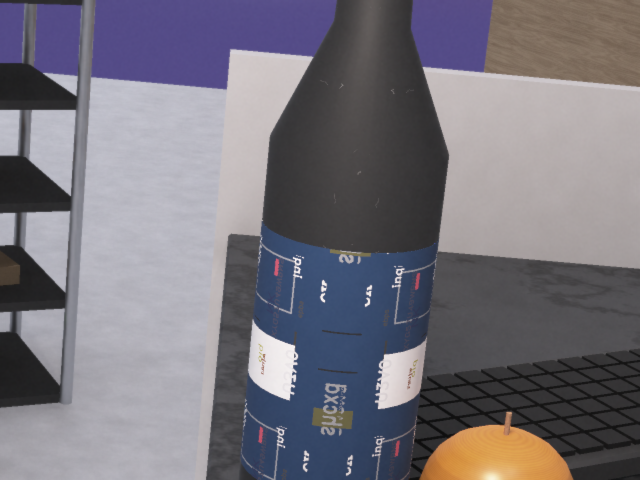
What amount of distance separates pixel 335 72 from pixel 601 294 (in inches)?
21.42

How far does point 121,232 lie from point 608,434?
268.1cm

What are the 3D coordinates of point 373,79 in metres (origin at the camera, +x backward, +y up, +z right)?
(-0.627, 0.064, 0.021)

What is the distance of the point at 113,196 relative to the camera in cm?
372.2

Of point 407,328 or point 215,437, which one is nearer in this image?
point 407,328

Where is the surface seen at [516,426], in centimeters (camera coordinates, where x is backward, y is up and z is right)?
(-82.8, -9.9, 10.4)

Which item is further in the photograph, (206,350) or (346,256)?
(206,350)

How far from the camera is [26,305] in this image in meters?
2.414

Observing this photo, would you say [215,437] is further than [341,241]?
Yes

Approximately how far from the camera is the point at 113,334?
2.812 metres

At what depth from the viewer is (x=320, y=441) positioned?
65.6cm

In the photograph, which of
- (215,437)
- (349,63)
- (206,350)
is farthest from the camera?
(206,350)

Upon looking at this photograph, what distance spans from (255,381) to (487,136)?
21.24 inches

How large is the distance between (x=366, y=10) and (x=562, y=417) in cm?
30.7

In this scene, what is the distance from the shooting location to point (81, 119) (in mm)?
2356

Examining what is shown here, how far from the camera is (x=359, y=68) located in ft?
2.060

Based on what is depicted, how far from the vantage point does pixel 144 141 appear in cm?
431.0

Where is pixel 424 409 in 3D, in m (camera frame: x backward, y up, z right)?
(-0.834, -0.090, 0.056)

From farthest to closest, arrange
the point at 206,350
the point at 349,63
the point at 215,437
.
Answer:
the point at 206,350
the point at 215,437
the point at 349,63

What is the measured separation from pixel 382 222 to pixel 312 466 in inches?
4.33

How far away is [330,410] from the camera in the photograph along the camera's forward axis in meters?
0.652

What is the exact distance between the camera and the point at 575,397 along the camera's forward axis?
2.867 feet

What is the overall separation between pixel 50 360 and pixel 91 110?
2070mm
